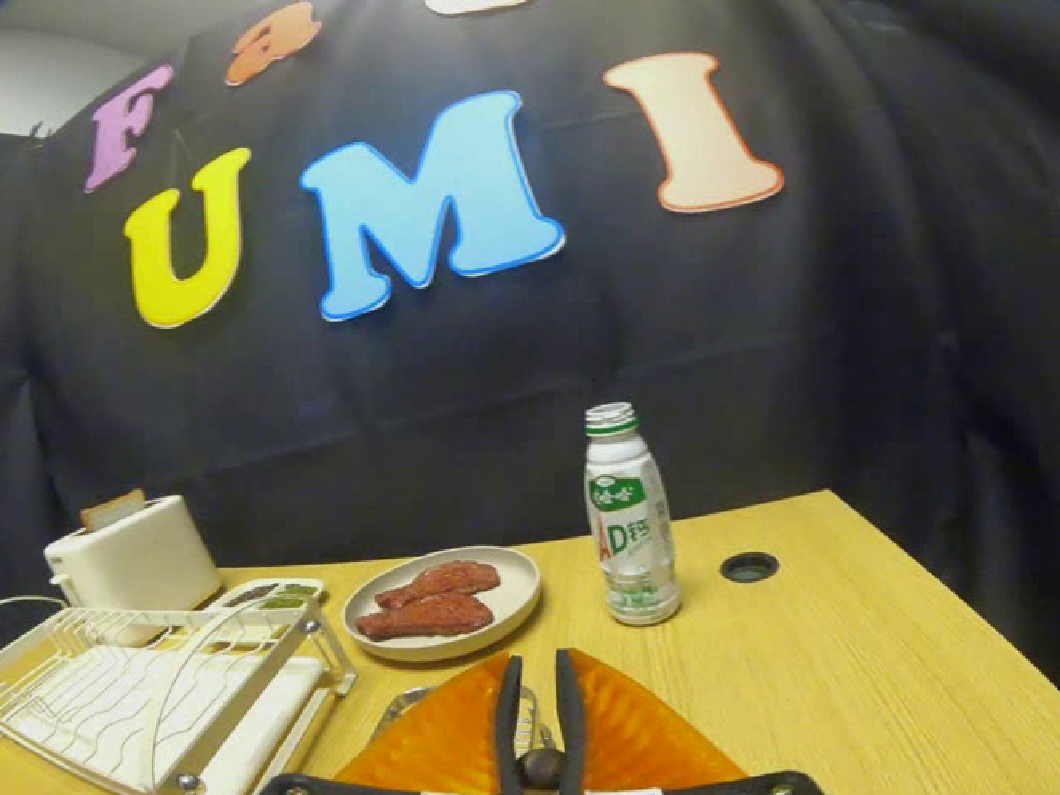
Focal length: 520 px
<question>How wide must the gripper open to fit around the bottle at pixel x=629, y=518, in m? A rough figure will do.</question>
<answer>Just about 0.06 metres.</answer>
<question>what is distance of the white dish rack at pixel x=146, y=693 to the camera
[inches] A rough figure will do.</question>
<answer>Roughly 13 inches.</answer>
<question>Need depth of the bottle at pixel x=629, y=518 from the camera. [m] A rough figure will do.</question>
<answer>It's 0.37 metres away.</answer>
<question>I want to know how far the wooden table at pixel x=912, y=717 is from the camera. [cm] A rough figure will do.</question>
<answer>Its depth is about 20 centimetres.</answer>
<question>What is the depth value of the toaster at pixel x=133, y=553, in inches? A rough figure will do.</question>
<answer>Close to 19 inches.</answer>
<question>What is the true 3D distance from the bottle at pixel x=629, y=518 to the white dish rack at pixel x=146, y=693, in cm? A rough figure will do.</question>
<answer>Around 49 centimetres, point to point.</answer>
